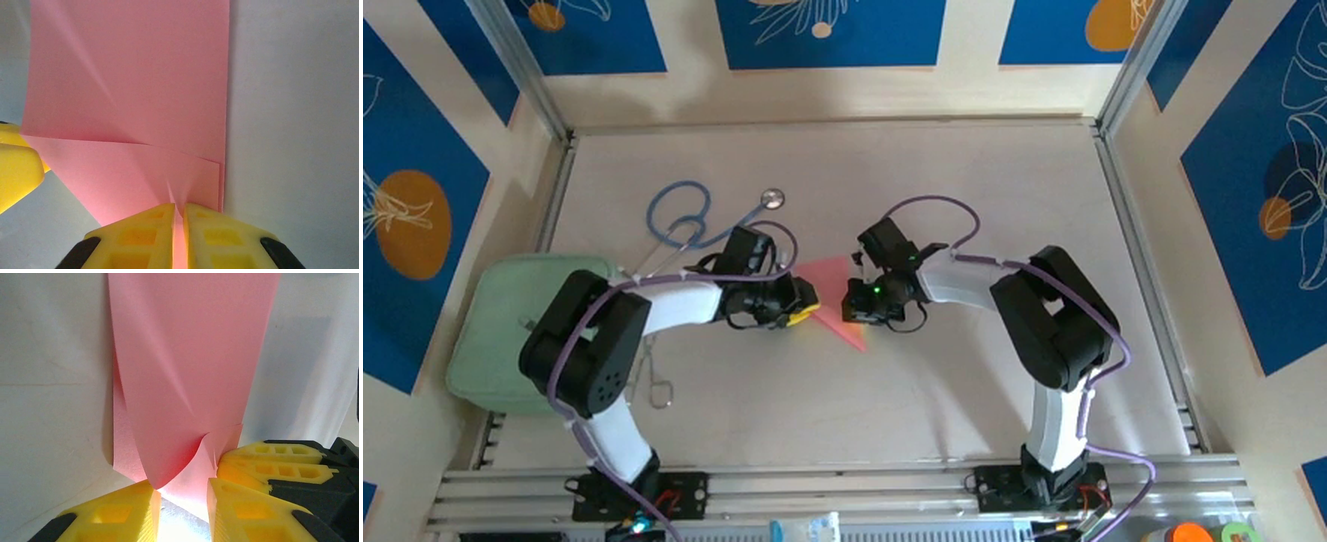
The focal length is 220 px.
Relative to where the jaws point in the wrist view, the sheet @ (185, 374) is 0.041 m up.
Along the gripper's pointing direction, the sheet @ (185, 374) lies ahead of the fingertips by 0.029 m.
